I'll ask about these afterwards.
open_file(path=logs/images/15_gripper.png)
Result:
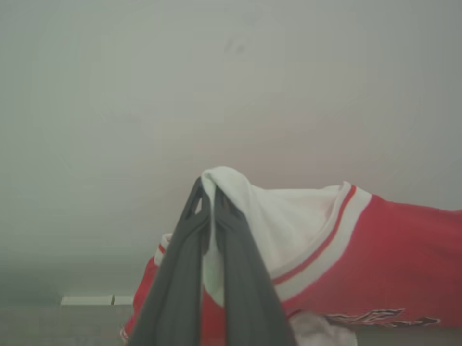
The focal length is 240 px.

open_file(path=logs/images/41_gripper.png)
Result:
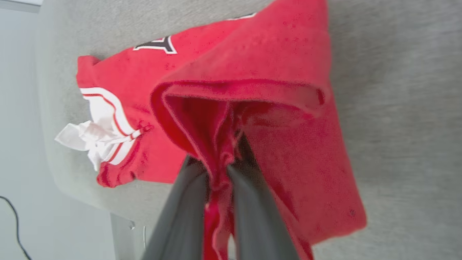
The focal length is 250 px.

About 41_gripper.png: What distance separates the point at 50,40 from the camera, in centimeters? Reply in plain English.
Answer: The point at 50,40 sits 50.4 centimetres from the camera.
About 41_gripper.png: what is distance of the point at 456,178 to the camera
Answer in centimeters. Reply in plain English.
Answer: The camera is separated from the point at 456,178 by 12.7 centimetres.
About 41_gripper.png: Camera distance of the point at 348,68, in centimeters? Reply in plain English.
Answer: Seen from the camera, the point at 348,68 lies at a depth of 14.6 centimetres.
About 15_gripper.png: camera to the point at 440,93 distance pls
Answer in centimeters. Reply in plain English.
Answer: The point at 440,93 has a depth from the camera of 30.4 centimetres.
